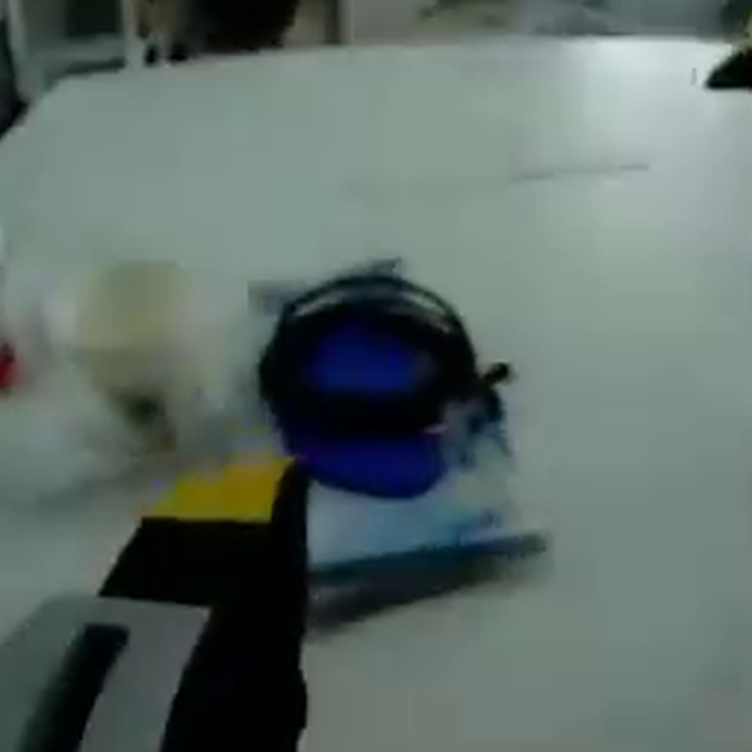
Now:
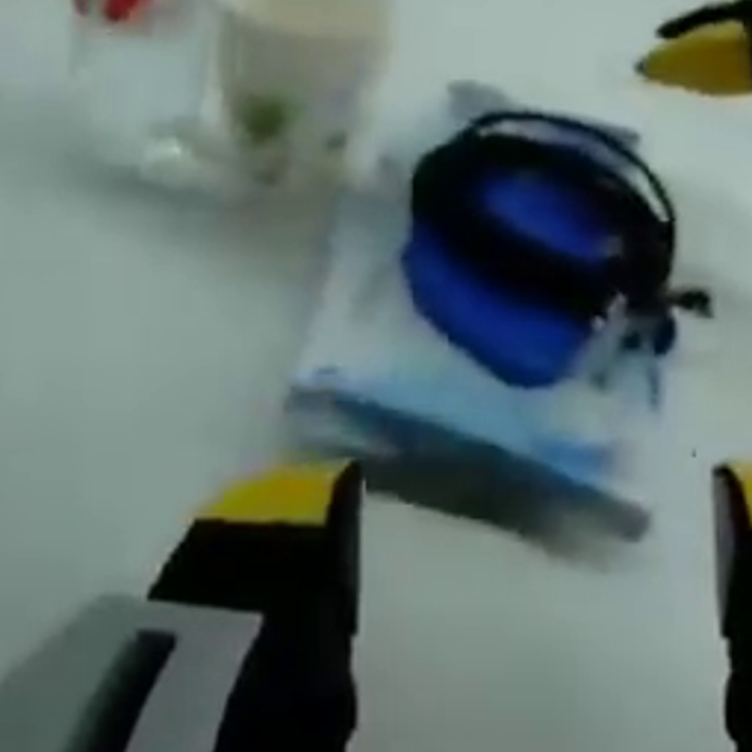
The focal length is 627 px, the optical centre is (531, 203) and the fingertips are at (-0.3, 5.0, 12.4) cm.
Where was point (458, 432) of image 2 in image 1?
[381, 554]
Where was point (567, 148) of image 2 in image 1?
[355, 302]
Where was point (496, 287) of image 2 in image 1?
[360, 438]
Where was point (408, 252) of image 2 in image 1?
[288, 444]
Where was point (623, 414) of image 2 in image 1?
[491, 477]
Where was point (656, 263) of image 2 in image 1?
[462, 365]
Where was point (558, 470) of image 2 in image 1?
[465, 541]
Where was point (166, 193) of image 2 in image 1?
[91, 489]
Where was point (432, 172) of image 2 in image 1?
[269, 369]
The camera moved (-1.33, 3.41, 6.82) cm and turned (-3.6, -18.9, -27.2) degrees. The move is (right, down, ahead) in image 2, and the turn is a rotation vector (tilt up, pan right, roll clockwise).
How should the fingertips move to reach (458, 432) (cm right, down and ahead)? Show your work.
Same point in image 1: (381, 554)
Lens distortion: too large to triangulate
Depth ≈ 15.0 cm
Right of the camera ≈ -1.8 cm
Down from the camera ≈ 5.8 cm
From the fingertips = (right, down, depth) - fingertips = (-1.8, 5.8, 15.0) - (-0.3, 5.0, 12.4) = (-1.5, 0.8, 2.6) cm
Between the fingers? no
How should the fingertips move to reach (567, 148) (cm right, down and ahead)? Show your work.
Same point in image 1: (355, 302)
Lens distortion: small
Corrected for the turn = (355, 302) rotated by (3.6, 18.9, 27.2) degrees = (544, 220)
Disparity in y = 220 - 148 = 72 px
Pixels from centre = 220 - 203 = 17 px
Depth = (focal length · move down - pixels from centre · move ahead) / disparity = (627 · 3.41 - 17 · 6.82) / 72 = (2138.07 - 115.94) / 72 = 2022.13 / 72 = 28.1 cm
Right of the camera = (x - centre x) · depth / focal length = (567 - 531) · 28.1 / 627 = 1.6 cm
Down from the camera = (y - centre y) · depth / focal length = (148 - 203) · 28.1 / 627 = -2.5 cm
From the fingertips = (right, down, depth) - fingertips = (1.6, -2.5, 28.1) - (-0.3, 5.0, 12.4) = (1.9, -7.5, 15.7) cm
Between the fingers? no
